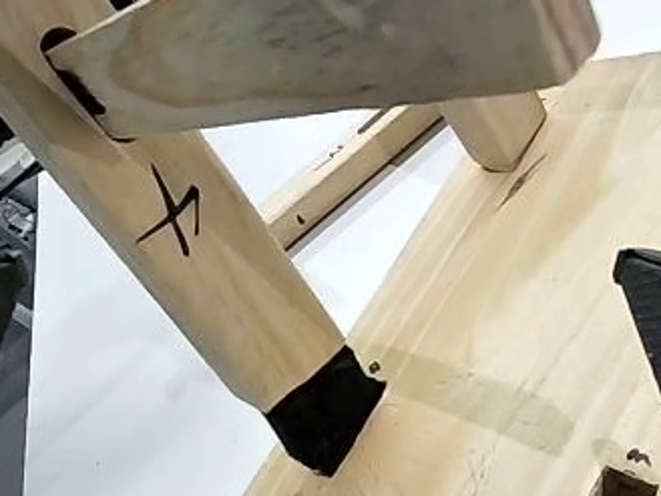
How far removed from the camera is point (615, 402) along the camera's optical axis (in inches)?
6.49

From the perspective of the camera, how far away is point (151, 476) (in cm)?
29.5

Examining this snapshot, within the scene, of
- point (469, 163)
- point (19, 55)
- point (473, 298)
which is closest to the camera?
point (19, 55)

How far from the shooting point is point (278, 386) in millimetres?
182

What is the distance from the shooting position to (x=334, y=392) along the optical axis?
0.199 meters

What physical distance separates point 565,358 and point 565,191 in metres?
0.072

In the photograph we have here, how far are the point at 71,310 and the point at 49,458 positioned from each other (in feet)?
0.501

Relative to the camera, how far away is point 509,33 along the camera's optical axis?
0.071 m

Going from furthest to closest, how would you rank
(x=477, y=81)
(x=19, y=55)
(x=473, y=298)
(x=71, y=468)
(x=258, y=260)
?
(x=71, y=468) → (x=473, y=298) → (x=258, y=260) → (x=19, y=55) → (x=477, y=81)

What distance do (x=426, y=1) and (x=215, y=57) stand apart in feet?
0.150

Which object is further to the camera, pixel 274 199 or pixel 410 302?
pixel 274 199

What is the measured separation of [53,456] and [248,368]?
9.63 inches

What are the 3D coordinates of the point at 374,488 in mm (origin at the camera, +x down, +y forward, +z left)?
(74, 190, -13)

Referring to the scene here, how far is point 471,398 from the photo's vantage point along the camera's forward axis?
190 mm

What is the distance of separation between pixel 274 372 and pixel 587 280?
102 millimetres

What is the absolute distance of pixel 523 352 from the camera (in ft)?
0.627

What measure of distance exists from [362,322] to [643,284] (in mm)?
157

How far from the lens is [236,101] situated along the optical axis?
4.42 inches

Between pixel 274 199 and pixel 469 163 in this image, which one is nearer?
pixel 469 163

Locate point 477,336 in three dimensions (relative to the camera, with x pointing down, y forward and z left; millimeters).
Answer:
(29, 206, -49)

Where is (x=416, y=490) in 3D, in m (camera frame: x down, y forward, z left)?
(0.071, 0.181, -0.025)

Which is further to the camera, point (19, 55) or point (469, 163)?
point (469, 163)

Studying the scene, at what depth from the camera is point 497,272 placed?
0.719 feet
